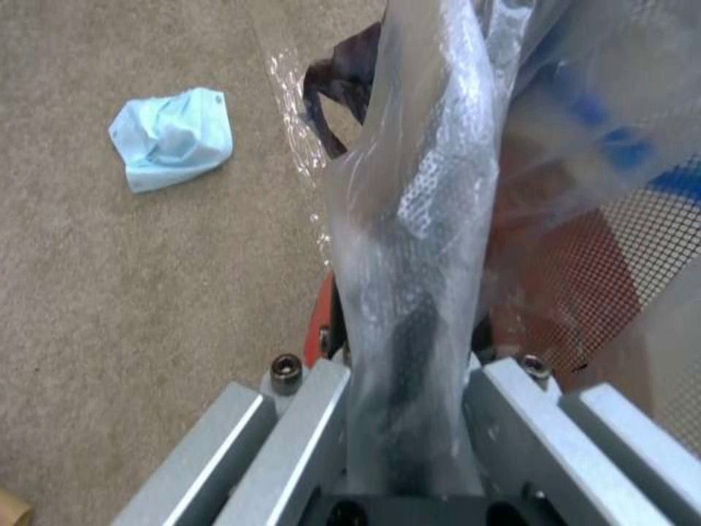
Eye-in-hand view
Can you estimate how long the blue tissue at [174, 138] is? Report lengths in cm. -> Approx. 12.2 centimetres.
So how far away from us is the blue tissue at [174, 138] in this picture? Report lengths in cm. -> Approx. 36.1 centimetres.
